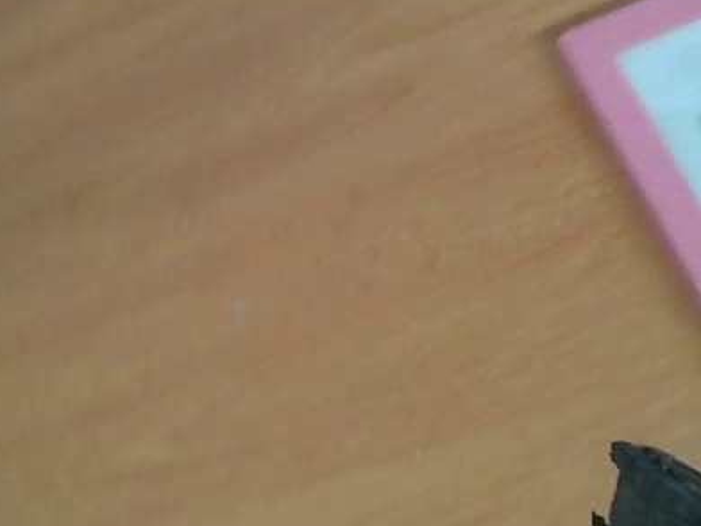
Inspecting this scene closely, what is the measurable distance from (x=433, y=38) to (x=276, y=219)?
14.1cm

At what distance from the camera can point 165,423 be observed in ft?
1.252

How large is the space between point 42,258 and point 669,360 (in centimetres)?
35.2

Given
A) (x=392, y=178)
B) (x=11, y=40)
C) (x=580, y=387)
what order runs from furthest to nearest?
(x=11, y=40), (x=392, y=178), (x=580, y=387)

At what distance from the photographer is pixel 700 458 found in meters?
0.344

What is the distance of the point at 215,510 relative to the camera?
1.204 feet

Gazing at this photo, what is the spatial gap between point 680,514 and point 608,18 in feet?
1.215

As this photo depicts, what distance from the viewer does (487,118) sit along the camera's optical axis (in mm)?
397

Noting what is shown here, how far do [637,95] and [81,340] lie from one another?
0.338 m

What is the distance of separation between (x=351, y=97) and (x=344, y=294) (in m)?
0.118

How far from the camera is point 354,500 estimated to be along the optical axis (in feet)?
1.179

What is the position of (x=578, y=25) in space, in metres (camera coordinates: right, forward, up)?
(0.125, 0.399, 0.132)

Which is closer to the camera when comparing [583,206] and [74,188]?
[583,206]

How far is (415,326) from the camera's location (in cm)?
37.6

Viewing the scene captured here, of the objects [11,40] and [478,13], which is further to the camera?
[11,40]

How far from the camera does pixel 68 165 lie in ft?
1.410

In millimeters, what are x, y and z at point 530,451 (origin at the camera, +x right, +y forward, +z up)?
(86, 354, -91)

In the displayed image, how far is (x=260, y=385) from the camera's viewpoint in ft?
1.245

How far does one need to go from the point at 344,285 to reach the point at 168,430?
0.125 metres

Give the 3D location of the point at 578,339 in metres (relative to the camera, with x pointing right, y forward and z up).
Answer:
(0.112, 0.363, -0.037)

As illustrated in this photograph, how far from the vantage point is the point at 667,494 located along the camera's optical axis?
84 mm

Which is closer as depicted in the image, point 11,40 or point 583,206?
point 583,206

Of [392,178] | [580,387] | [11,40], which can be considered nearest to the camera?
[580,387]
